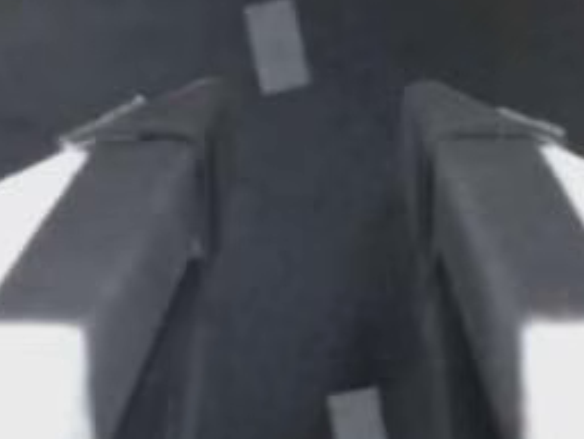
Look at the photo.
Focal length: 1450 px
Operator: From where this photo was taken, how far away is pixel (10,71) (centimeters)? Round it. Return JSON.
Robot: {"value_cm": 29}
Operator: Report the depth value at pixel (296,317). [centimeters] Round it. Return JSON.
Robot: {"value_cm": 29}
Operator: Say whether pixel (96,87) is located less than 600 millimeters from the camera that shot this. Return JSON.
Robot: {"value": true}
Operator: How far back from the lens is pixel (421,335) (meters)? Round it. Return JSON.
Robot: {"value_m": 0.28}
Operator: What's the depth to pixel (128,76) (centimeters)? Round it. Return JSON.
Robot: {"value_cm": 29}
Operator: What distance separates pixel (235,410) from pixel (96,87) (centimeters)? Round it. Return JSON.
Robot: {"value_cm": 7}
